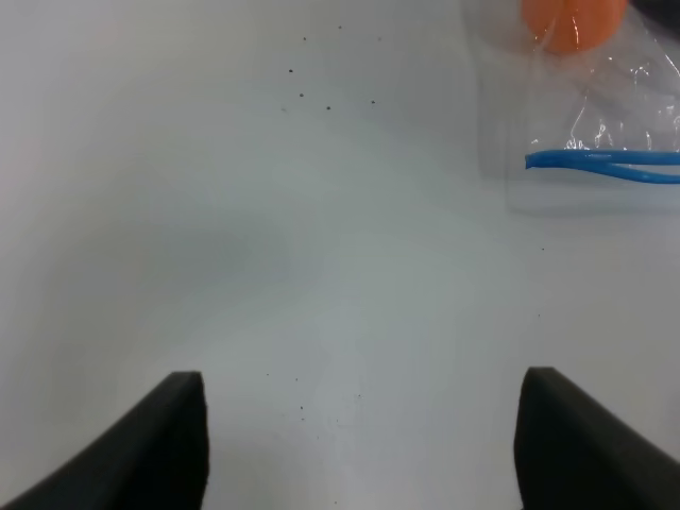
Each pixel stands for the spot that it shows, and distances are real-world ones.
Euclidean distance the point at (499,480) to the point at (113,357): 23.7 centimeters.
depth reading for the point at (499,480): 37.3 centimeters.
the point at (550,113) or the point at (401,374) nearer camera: The point at (401,374).
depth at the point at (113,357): 38.5 centimeters.
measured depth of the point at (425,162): 44.4 centimeters.
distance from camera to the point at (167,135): 43.8 centimeters.
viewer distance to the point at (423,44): 47.7 centimeters.
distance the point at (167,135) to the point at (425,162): 17.7 centimeters.
